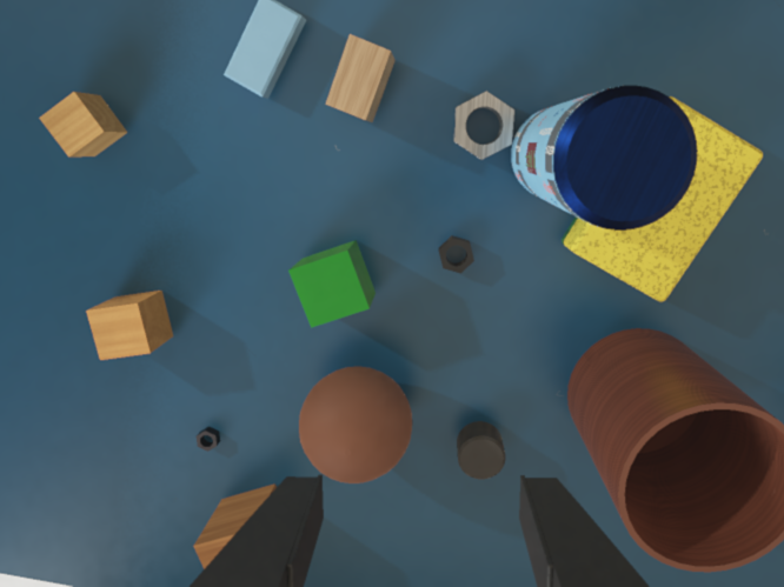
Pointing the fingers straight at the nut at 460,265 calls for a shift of 22 mm to the right and 20 mm up.
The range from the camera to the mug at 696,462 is 347 mm.
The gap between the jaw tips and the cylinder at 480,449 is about 229 mm.
